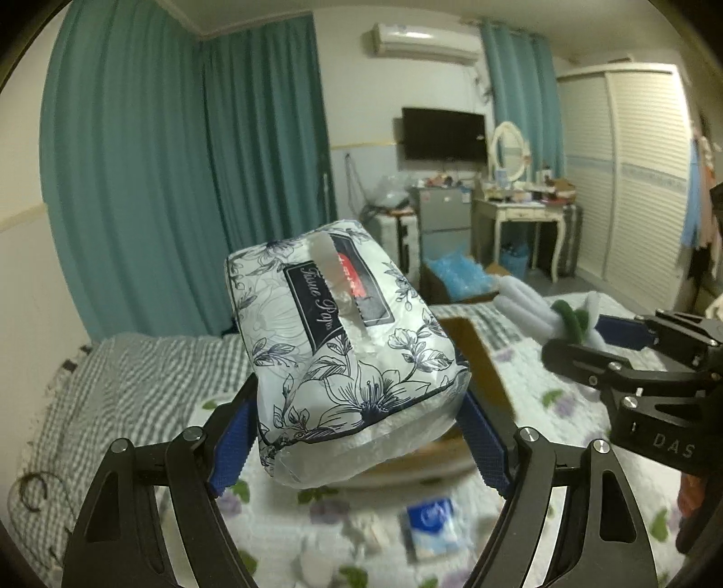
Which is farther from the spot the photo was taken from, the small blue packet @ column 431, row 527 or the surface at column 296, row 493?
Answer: the surface at column 296, row 493
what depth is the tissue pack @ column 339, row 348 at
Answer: ~9.1cm
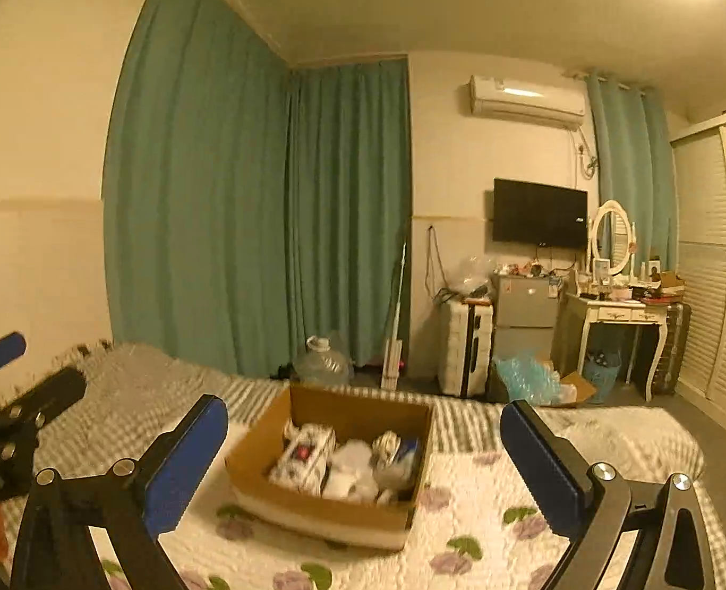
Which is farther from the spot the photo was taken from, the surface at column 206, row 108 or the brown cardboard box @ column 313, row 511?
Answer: the surface at column 206, row 108
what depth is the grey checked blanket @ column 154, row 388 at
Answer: ~59.8cm
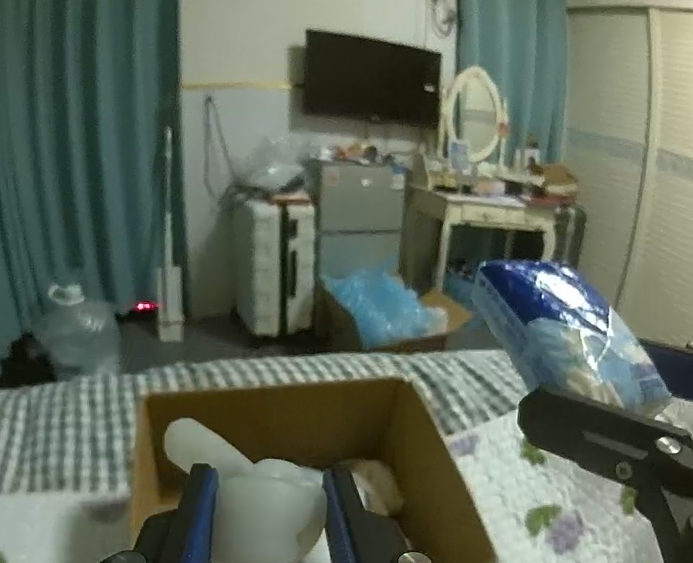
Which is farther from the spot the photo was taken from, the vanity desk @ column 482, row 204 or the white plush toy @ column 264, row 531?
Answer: the vanity desk
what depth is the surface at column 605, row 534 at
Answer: ~32.5cm
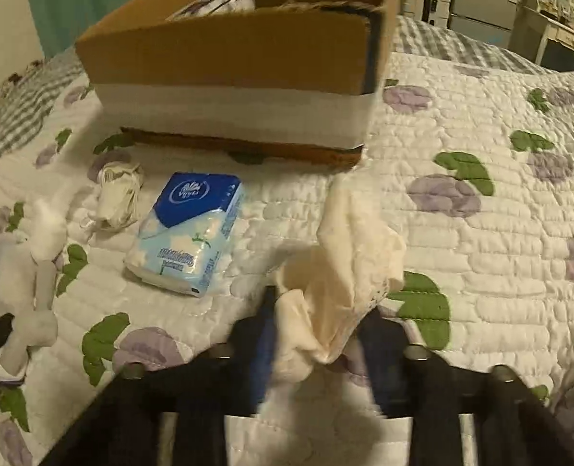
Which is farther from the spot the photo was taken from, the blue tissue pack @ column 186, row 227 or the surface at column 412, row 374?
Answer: the blue tissue pack @ column 186, row 227
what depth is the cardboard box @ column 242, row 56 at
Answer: ~12.6cm
